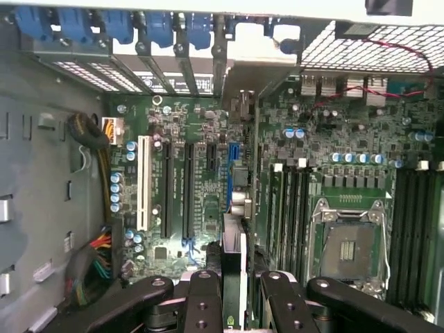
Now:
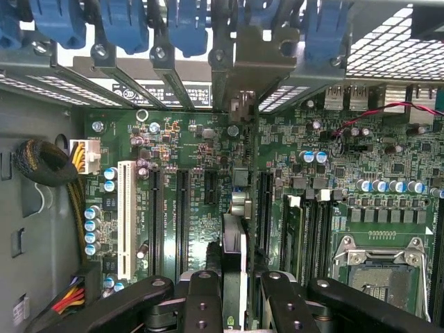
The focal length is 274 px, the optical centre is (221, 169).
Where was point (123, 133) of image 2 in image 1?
[141, 114]
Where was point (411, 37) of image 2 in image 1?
[337, 38]
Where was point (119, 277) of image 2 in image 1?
[138, 229]
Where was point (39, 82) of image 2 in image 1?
[93, 68]
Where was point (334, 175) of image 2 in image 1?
[311, 149]
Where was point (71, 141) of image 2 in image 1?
[103, 118]
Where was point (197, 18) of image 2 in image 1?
[204, 25]
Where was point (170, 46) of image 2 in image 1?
[186, 44]
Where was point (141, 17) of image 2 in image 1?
[170, 24]
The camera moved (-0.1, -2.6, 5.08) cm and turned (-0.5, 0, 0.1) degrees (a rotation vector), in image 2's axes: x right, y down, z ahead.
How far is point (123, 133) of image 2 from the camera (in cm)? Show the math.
Match in image 1: (141, 114)
Lens distortion: small
With the camera's turn undone = (141, 114) rotated by (0.5, 0, -0.1) degrees = (141, 112)
Parallax in y = 112 - 133 = -21 px
Pixels from centre = 112 - 169 = -57 px
Depth = (focal length · move down - pixels from centre · move ahead) / parallax = (274 · (-2.6) - (-57) · 5.08) / (-21) = (-712.4 - (-289.56)) / (-21) = -422.84 / (-21) = 20.1 cm
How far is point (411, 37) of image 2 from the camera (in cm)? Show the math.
Match in image 1: (337, 38)
Lens distortion: small
With the camera's turn undone = (337, 38) rotated by (0.5, 0, -0.1) degrees = (337, 35)
Parallax in x = 337 - 411 = -74 px
Pixels from centre = 337 - 221 = 116 px
Depth = (focal length · move right - pixels from centre · move ahead) / parallax = (274 · (-0.1) - 116 · 5.08) / (-74) = (-27.4 - 589.28) / (-74) = -616.68 / (-74) = 8.3 cm
